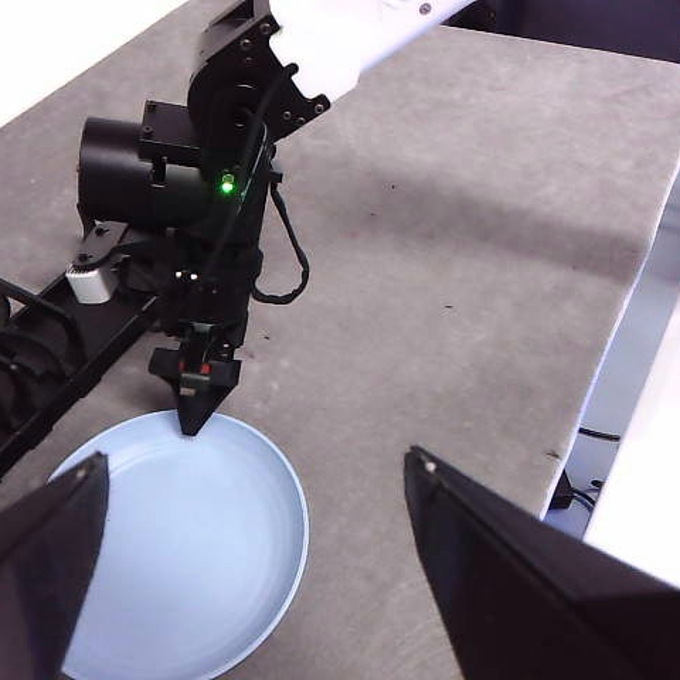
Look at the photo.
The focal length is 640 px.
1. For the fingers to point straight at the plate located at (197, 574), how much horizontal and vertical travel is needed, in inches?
left by 1.6 inches, then down by 9.0 inches
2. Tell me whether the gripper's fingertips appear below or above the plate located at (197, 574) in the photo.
above
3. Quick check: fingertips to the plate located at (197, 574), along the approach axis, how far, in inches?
9.4 inches
